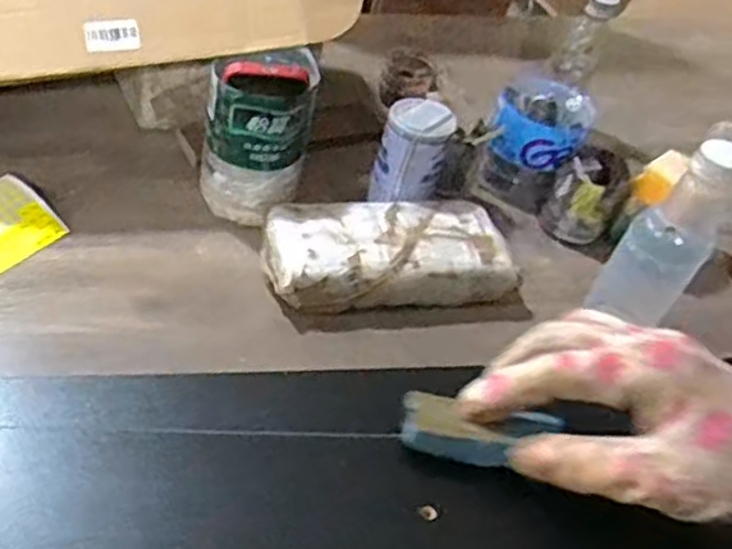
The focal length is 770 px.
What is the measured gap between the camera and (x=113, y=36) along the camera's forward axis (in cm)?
73.5

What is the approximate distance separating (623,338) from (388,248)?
421mm

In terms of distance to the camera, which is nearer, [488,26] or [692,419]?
[692,419]

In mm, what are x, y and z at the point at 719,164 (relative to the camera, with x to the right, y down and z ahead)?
(270, -84, 700)

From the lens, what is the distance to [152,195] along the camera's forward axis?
0.823m

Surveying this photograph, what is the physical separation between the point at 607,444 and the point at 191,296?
477 millimetres

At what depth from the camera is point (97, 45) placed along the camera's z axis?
28.71 inches

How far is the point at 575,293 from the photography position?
0.871 m

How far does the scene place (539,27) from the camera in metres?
1.328

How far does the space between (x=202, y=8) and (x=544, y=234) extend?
0.449 m

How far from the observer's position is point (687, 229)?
2.476 ft

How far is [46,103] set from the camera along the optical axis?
88.9cm

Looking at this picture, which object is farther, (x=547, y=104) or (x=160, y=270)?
(x=547, y=104)

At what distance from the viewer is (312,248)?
2.408 feet

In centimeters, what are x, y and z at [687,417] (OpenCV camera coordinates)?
(12.0, 5.6, 32.7)

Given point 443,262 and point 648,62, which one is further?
point 648,62

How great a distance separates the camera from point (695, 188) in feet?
2.354

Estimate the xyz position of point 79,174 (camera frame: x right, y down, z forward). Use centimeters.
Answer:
(-32.1, -11.4, 83.3)

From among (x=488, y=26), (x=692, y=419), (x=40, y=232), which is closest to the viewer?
(x=692, y=419)

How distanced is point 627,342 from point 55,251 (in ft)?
1.877

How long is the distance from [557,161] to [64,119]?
1.853ft

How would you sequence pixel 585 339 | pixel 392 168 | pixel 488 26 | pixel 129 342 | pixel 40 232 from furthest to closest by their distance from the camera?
pixel 488 26, pixel 392 168, pixel 40 232, pixel 129 342, pixel 585 339

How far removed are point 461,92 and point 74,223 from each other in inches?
22.16
